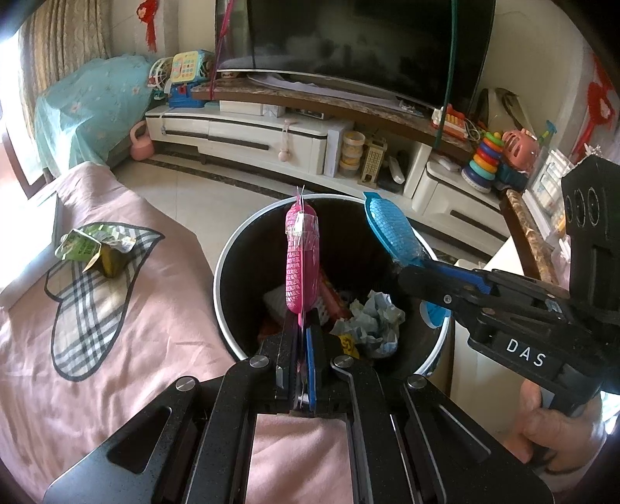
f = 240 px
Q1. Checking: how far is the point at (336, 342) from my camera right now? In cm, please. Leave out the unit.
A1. 10

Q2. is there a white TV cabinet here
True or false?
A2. True.

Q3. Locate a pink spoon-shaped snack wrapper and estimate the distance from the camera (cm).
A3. (302, 264), 11 centimetres

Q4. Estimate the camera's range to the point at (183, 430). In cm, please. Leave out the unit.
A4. 5

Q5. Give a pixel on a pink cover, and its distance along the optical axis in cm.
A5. (162, 302), 18 centimetres

